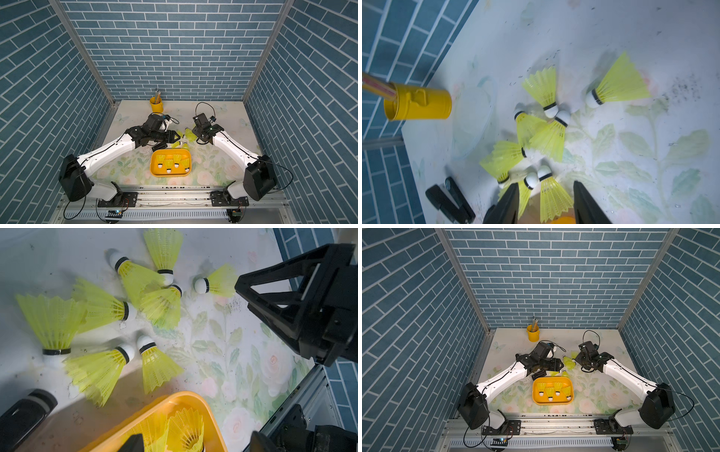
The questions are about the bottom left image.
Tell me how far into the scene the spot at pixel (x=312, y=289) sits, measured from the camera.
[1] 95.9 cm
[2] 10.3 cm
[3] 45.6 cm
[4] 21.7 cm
[2]

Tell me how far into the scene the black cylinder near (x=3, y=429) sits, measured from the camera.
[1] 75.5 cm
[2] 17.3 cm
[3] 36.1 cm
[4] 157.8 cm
[2]

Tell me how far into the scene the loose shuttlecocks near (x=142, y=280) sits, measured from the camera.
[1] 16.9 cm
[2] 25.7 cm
[2]

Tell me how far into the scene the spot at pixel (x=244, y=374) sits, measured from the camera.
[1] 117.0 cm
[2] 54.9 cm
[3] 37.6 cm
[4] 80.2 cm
[3]

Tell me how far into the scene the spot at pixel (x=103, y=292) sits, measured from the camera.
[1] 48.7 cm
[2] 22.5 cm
[2]

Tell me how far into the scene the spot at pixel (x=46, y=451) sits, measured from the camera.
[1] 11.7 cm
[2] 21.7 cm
[2]

